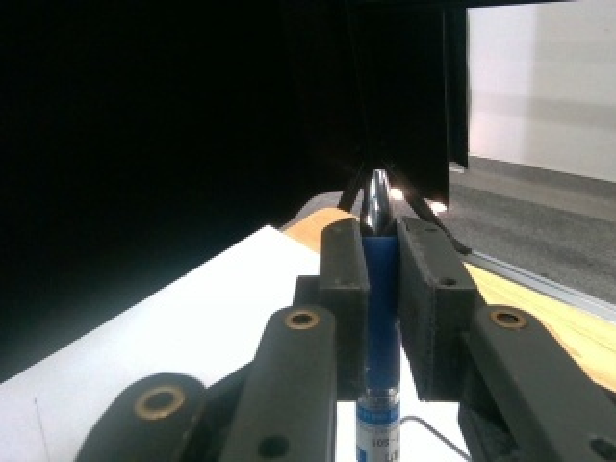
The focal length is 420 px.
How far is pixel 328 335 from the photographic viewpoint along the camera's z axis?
0.066 m

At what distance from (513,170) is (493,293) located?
1443mm

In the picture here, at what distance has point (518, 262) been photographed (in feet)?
4.195

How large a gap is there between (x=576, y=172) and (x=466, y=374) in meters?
1.689

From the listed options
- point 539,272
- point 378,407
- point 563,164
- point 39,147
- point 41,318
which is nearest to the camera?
point 378,407

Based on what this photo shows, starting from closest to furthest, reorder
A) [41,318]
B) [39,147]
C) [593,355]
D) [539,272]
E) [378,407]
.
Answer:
[378,407] < [593,355] < [39,147] < [41,318] < [539,272]

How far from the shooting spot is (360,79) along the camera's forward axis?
1258mm

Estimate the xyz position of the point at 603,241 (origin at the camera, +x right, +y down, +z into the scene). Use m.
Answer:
(0.947, 0.034, 1.261)

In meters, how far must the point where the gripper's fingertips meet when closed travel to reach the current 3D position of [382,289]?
0.014

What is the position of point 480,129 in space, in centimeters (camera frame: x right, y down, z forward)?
(71.6, -41.9, 168.0)

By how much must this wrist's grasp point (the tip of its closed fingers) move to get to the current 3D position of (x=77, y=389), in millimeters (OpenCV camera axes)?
(-227, 139, 287)

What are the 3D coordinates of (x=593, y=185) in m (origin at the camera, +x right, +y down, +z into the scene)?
(1.027, -0.163, 1.417)

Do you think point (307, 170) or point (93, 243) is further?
point (307, 170)

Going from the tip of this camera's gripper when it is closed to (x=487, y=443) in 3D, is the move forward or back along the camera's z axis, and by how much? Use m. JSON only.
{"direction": "back", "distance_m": 0.049}

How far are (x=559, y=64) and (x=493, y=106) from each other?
0.292 meters

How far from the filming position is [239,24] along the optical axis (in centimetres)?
111.9

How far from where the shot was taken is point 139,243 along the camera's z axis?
115.4 cm

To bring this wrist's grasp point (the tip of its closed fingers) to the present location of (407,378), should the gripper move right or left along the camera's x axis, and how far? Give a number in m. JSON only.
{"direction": "right", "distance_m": 0.059}

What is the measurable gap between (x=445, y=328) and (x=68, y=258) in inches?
45.79

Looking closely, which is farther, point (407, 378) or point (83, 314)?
point (83, 314)

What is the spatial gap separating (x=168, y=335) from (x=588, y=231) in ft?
4.552

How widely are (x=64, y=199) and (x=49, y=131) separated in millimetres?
155

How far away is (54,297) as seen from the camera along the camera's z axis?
107.6 centimetres

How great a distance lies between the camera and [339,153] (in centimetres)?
142.5

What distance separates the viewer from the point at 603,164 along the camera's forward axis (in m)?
1.365

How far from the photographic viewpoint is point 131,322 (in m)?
0.458

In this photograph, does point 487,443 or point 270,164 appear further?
point 270,164
